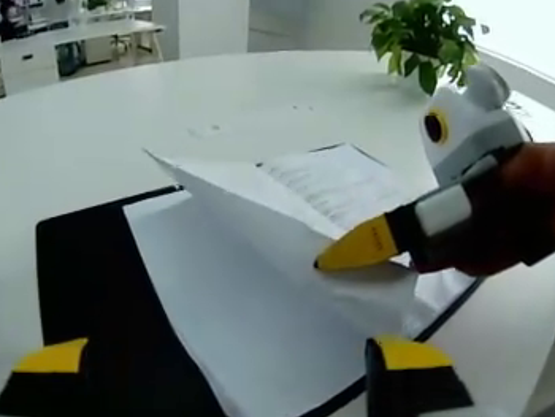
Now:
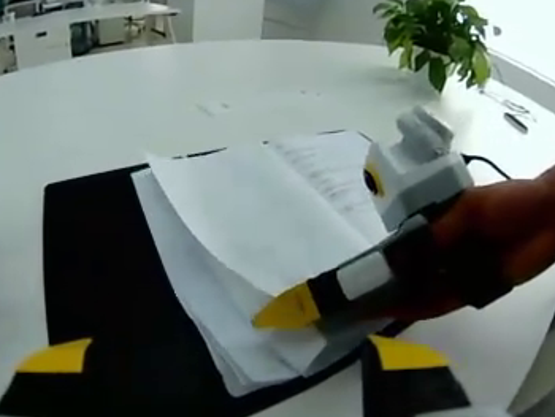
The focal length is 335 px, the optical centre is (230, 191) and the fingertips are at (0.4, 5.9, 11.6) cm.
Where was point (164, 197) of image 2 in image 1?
[157, 233]
